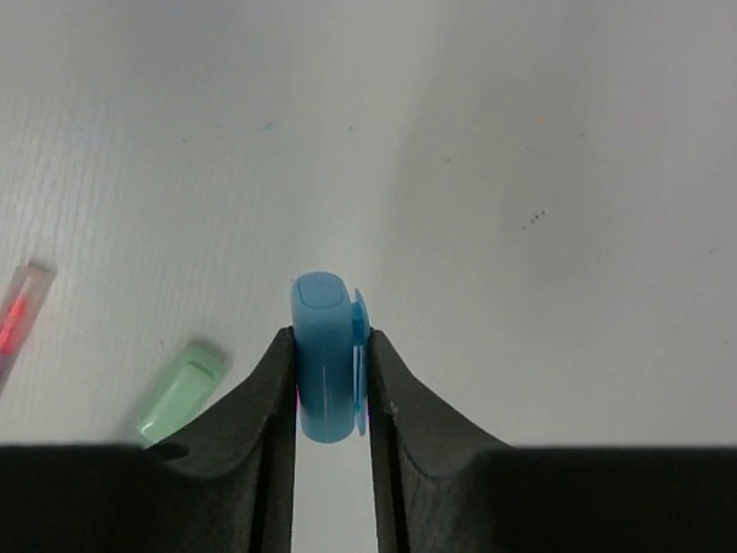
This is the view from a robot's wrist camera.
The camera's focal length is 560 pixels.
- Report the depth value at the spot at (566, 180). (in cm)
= 28.7
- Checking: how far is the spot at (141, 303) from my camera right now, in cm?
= 25.7
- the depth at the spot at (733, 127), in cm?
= 30.1
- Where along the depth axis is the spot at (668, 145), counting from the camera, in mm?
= 295
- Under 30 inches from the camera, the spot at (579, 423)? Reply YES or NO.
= YES
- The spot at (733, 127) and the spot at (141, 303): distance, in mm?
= 315
